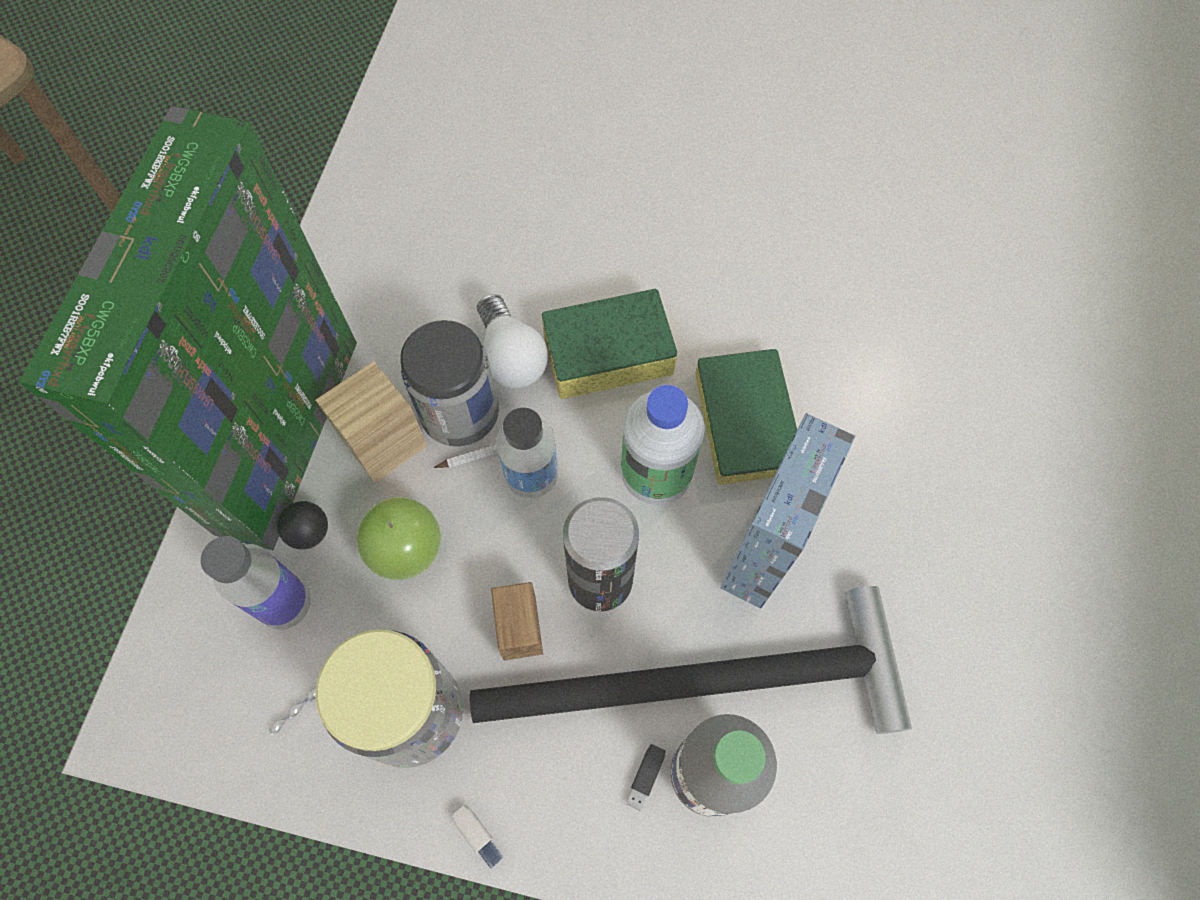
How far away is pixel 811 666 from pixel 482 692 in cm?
25.2

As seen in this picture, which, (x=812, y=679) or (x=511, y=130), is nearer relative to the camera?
(x=812, y=679)

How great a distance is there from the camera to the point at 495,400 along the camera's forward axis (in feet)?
2.60

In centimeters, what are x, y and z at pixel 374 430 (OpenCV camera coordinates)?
(-17.6, -1.5, 72.8)

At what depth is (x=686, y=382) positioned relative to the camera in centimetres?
83.6

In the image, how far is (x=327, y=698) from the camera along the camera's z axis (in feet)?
1.98

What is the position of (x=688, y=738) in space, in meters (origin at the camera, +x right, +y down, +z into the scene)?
(0.058, 0.189, 0.609)

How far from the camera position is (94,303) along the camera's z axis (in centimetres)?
53.5

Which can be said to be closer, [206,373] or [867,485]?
[206,373]

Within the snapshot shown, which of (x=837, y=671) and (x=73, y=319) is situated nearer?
(x=73, y=319)

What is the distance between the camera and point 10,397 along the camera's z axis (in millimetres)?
1603

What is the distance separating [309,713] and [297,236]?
0.36 m

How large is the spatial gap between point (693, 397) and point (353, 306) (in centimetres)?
32.6

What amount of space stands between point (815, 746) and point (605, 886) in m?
0.19

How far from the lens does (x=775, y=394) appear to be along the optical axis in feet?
2.63

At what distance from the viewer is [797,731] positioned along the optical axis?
72.0cm

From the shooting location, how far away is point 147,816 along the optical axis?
134.6 cm
